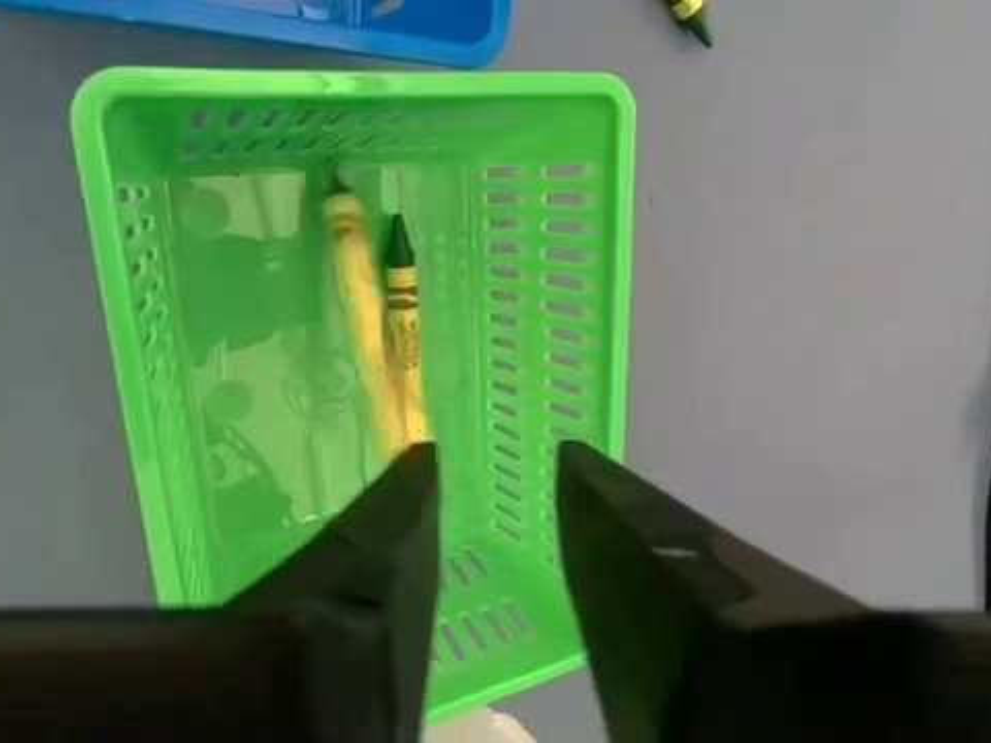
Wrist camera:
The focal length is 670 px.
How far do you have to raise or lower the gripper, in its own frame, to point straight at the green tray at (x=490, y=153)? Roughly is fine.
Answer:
0.05 m up
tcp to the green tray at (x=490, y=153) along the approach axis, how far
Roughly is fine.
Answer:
0.09 m
